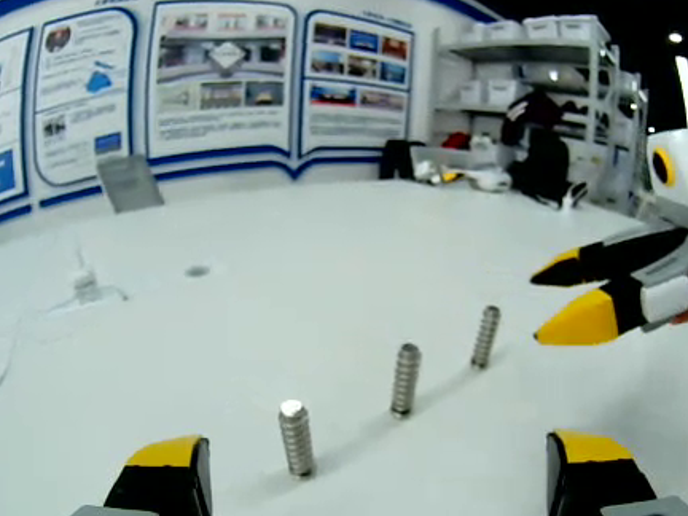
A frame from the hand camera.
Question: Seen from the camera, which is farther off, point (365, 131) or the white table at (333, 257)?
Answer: point (365, 131)

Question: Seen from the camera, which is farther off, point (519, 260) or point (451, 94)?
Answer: point (451, 94)

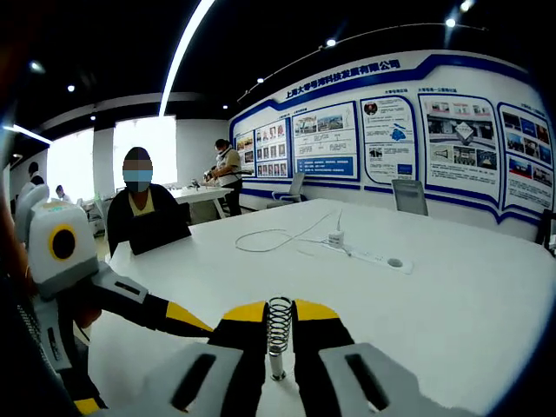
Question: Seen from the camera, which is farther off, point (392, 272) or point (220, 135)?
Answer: point (220, 135)

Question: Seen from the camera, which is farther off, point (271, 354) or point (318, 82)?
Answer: point (318, 82)

